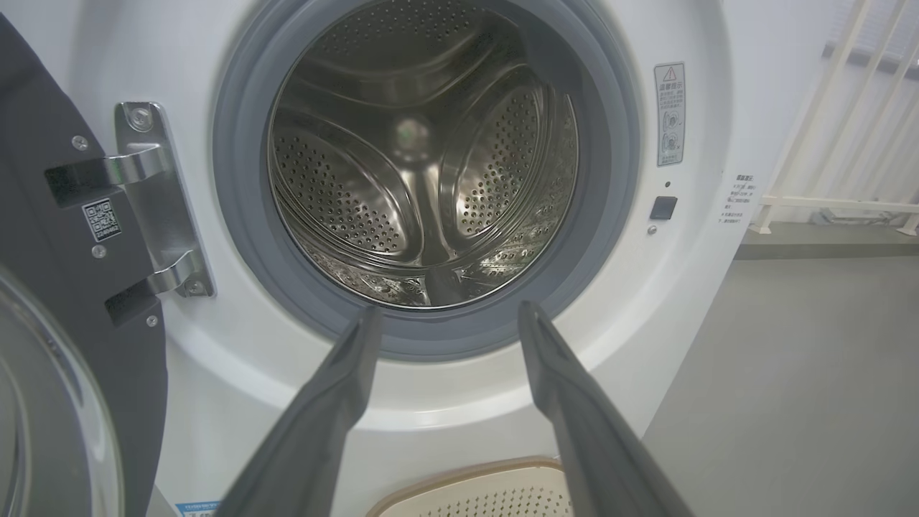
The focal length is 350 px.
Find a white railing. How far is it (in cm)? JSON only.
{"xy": [847, 167], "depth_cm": 140.9}
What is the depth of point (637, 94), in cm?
26.9
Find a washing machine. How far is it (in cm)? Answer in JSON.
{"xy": [291, 162], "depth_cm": 54.6}
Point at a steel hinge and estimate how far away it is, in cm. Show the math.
Pixel: (141, 171)
Edges: (122, 102), (176, 292)
Apparent size = sqrt((176 - 122)^2 + (292 - 102)^2) = 198 px
Actual size: about 11.9 cm
Distance from the camera = focal length * actual size / apparent size = 350 * 11.9 / 198 = 21.0 cm
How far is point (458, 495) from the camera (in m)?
0.424
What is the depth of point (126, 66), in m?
0.193
